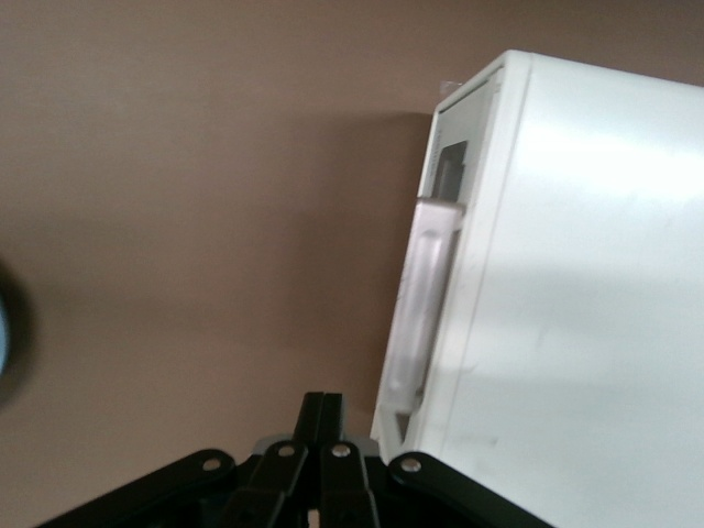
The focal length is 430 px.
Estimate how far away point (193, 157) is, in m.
0.413
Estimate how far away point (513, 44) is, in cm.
40.8
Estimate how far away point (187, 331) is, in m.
0.447
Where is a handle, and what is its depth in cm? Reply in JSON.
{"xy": [424, 297], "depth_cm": 25.1}
